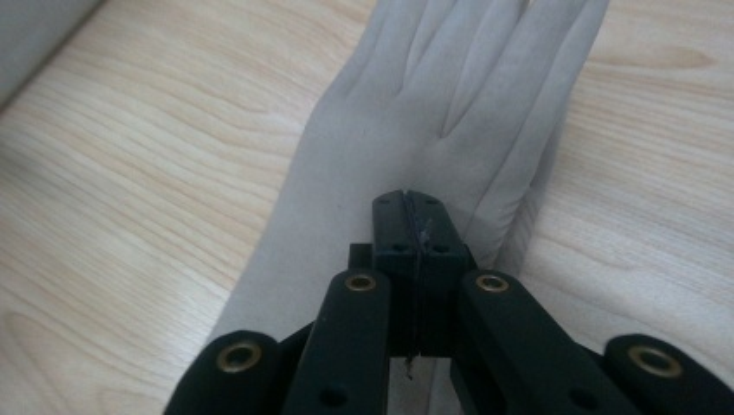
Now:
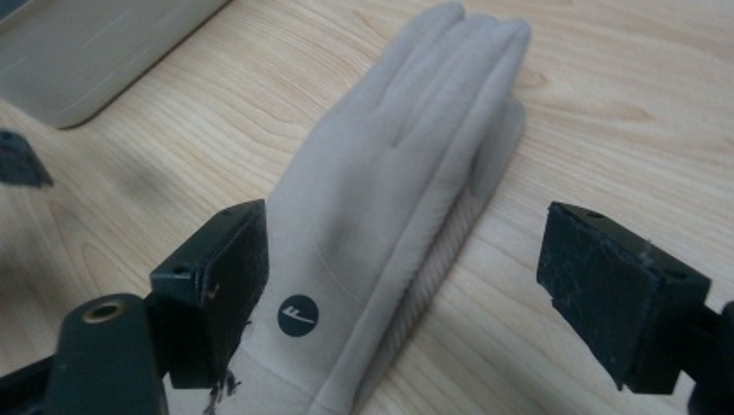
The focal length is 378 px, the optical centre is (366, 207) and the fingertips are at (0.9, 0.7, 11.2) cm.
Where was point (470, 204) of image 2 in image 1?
[531, 199]
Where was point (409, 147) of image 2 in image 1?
[465, 138]
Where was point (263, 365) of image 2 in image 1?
out of view
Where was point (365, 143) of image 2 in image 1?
[398, 134]
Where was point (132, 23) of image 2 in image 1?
out of view
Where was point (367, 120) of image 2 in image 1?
[394, 103]
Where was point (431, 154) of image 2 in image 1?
[498, 146]
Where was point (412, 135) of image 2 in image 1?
[467, 121]
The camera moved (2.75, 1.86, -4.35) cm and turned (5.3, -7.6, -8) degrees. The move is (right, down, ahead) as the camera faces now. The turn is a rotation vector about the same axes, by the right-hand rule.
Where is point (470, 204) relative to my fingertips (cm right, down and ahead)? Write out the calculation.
Same point in image 1: (531, 199)
Lens distortion: small
Corrected for the turn = (531, 199) rotated by (-5.3, 7.6, 8) degrees = (593, 263)
Shift in x = 593 - 470 = 123 px
Pixels from centre = 593 - 366 = 227 px
Depth = (focal length × move right - pixels from centre × move ahead) / shift = (378 × 2.75 - 227 × (-4.35)) / 123 = (1039.5 - (-987.45)) / 123 = 2026.95 / 123 = 16.5 cm
Right of the camera = (x - centre x) × depth / focal length = (470 - 366) × 16.5 / 378 = 4.5 cm
Down from the camera = (y - centre y) × depth / focal length = (204 - 207) × 16.5 / 378 = -0.1 cm
Offset = (right, down, depth) - fingertips = (4.5, -0.1, 16.5) - (0.9, 0.7, 11.2) = (3.6, -0.8, 5.3) cm
Between the fingers? no
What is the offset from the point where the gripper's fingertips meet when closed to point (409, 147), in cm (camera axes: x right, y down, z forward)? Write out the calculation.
Same point in image 1: (465, 138)
Lens distortion: small
Corrected for the turn = (465, 138) rotated by (-5.3, 7.6, 8) degrees = (526, 190)
Shift in x = 526 - 409 = 117 px
Pixels from centre = 526 - 366 = 160 px
Depth = (focal length × move right - pixels from centre × move ahead) / shift = (378 × 2.75 - 160 × (-4.35)) / 117 = (1039.5 - (-696)) / 117 = 1735.5 / 117 = 14.8 cm
Right of the camera = (x - centre x) × depth / focal length = (409 - 366) × 14.8 / 378 = 1.7 cm
Down from the camera = (y - centre y) × depth / focal length = (147 - 207) × 14.8 / 378 = -2.3 cm
Offset = (right, down, depth) - fingertips = (1.7, -2.3, 14.8) - (0.9, 0.7, 11.2) = (0.8, -3.0, 3.6) cm
Between the fingers? no
